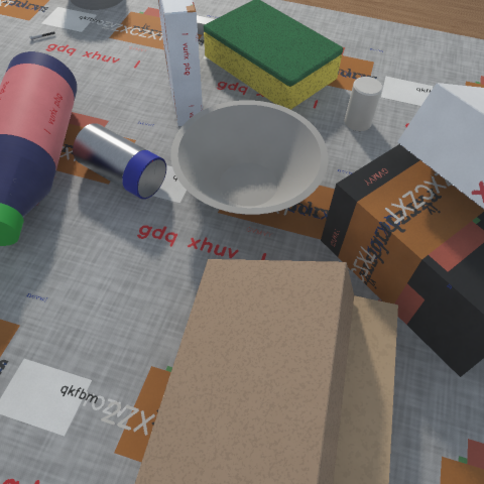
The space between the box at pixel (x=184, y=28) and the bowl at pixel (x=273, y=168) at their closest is 2.7 centimetres.
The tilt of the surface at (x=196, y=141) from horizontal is 51°.
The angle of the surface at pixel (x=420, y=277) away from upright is 0°.
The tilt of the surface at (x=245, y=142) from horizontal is 49°.
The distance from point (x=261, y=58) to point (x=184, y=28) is 9.1 centimetres.
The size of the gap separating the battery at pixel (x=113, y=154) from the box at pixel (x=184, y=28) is 5.0 centimetres.
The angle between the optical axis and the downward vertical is 34°.
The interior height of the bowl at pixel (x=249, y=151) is 3.3 centimetres.
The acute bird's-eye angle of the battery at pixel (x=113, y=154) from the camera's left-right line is 34°.
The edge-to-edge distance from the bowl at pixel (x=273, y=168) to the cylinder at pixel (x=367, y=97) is 5.6 centimetres.
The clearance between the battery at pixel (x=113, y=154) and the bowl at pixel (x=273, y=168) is 1.5 centimetres.
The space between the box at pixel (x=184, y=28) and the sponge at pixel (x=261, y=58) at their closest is 2.0 centimetres.
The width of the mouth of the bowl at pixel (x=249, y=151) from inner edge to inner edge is 9.8 centimetres.
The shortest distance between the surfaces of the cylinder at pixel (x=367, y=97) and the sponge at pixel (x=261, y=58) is 3.7 centimetres.
